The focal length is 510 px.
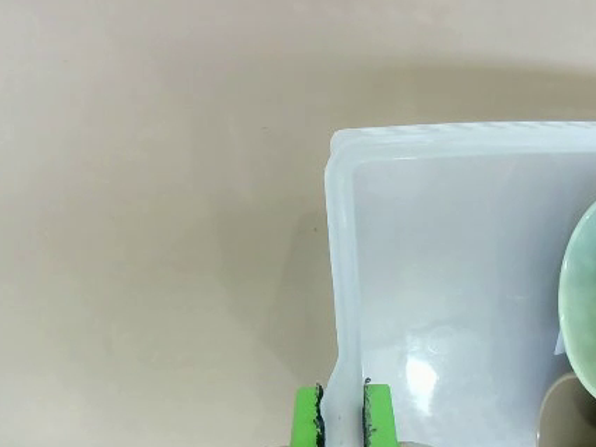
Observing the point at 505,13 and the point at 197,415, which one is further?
the point at 197,415

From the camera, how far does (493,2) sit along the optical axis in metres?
0.206

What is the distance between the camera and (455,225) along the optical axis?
0.617 feet

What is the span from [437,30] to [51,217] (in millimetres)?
198

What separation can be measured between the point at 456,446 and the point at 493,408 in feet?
0.084

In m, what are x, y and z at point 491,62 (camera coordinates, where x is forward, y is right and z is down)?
(0.216, 0.088, -0.076)

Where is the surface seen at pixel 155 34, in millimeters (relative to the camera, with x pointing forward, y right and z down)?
(207, -62, -84)

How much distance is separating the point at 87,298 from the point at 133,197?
0.059 metres

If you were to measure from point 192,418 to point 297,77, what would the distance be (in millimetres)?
193

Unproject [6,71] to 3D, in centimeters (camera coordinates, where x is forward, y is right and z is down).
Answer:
(20.5, -13.7, -7.4)

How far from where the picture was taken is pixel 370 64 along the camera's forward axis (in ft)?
0.707

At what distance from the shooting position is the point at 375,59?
215 mm

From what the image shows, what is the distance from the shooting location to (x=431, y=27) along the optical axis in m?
0.210

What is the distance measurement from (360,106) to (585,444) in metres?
0.187

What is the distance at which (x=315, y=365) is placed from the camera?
26.5 centimetres

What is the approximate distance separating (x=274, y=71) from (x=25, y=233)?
0.143m

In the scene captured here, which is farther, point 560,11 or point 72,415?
point 72,415

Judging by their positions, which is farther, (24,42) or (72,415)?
(72,415)

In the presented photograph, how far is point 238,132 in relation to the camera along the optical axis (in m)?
0.223

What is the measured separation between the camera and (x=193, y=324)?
0.824 feet

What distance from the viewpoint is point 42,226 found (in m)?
0.226
